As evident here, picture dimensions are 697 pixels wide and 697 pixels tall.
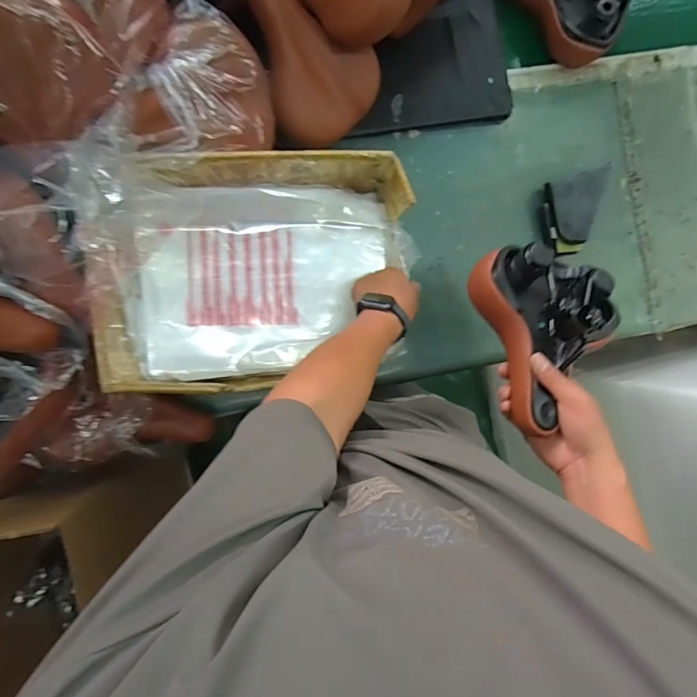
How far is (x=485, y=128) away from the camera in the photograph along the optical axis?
0.809 metres

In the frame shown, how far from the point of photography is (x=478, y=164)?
0.816 meters

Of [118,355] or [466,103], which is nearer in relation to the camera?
[118,355]

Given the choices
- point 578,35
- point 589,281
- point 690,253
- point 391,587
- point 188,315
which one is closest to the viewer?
point 391,587

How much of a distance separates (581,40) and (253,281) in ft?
2.370

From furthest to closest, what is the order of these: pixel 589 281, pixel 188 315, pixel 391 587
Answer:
pixel 188 315
pixel 589 281
pixel 391 587

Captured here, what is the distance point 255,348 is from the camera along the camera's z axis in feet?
2.353

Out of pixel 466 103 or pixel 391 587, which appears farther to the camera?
pixel 466 103

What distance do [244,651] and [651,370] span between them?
994 millimetres

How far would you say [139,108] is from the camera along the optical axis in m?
0.571

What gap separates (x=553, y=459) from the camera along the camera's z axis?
49.5cm

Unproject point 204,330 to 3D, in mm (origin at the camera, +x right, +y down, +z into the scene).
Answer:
(-232, -28, 700)

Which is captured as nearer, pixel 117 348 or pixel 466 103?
pixel 117 348

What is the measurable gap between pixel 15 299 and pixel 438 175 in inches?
26.62

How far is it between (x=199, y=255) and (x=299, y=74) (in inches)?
12.45

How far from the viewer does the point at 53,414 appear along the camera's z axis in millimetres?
572

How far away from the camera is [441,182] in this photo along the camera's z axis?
0.804 m

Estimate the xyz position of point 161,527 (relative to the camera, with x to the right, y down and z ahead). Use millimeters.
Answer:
(-103, 99, 240)

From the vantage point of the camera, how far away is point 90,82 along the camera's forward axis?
455 millimetres

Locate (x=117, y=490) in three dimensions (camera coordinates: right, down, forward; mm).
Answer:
(-324, 200, 610)

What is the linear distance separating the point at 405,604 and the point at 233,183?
0.597 metres

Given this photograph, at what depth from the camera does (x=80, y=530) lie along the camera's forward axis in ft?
1.838

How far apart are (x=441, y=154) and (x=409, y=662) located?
812mm
